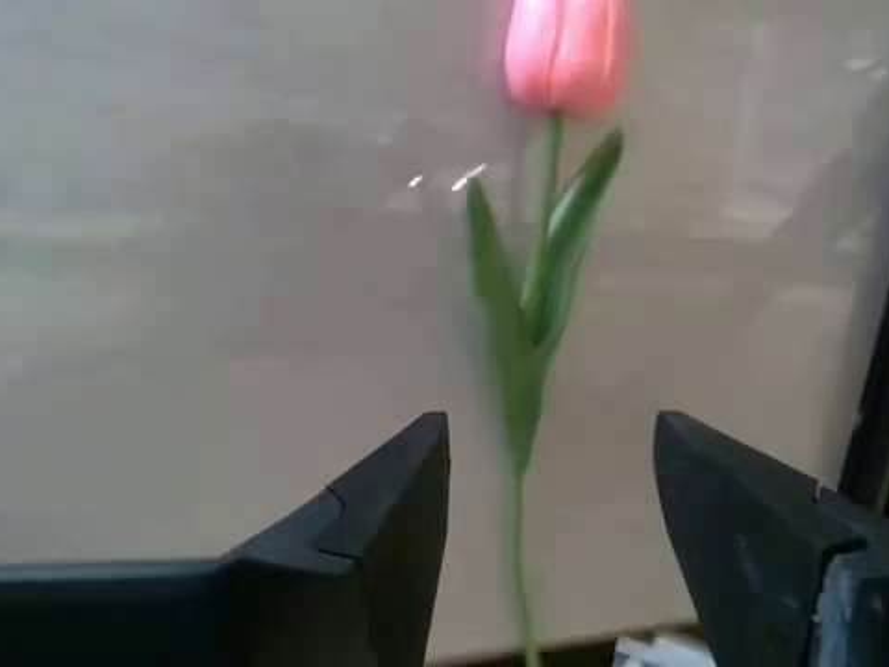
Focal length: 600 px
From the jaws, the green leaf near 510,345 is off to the left as seen in the photo.
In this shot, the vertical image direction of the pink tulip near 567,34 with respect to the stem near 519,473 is up.
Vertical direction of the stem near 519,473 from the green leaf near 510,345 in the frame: down
